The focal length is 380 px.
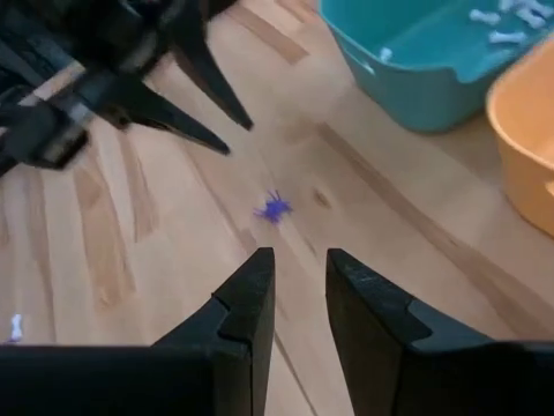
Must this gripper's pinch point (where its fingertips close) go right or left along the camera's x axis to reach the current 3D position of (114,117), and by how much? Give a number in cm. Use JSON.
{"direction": "left", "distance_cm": 10.6}

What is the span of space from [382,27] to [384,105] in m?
0.089

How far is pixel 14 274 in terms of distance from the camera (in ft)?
1.314

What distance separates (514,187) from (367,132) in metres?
0.129

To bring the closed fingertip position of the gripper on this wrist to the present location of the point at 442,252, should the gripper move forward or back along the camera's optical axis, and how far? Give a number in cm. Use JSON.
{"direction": "forward", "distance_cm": 12.9}

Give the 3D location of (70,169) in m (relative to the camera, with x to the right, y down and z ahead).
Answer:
(-0.261, -0.049, 0.469)

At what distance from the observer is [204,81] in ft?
0.729

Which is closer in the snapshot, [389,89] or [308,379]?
[308,379]

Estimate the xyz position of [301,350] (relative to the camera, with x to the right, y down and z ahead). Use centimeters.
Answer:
(1.6, 9.1, 24.1)

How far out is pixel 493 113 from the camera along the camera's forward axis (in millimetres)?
184

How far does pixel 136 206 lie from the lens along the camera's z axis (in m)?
0.380

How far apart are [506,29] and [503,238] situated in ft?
0.614

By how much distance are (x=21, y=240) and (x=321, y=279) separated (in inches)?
14.50

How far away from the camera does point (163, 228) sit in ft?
1.143

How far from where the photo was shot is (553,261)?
0.212 metres

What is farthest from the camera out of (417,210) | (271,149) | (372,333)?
(271,149)

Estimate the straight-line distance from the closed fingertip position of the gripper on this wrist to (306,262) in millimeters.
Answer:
165

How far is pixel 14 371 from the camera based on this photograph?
33 mm

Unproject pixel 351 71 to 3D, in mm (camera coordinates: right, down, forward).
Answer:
(65, -119, 328)

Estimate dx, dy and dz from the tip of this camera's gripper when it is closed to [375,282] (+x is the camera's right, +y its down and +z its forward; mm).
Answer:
(13, -2, -27)

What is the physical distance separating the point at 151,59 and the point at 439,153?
21.0 cm

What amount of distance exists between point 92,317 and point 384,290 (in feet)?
1.039

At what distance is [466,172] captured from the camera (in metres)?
0.260

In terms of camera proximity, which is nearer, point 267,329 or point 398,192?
point 267,329

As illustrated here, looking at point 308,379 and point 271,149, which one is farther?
point 271,149

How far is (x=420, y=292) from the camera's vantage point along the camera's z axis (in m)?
0.231

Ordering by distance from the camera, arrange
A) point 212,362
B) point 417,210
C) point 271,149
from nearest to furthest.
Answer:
point 212,362 < point 417,210 < point 271,149
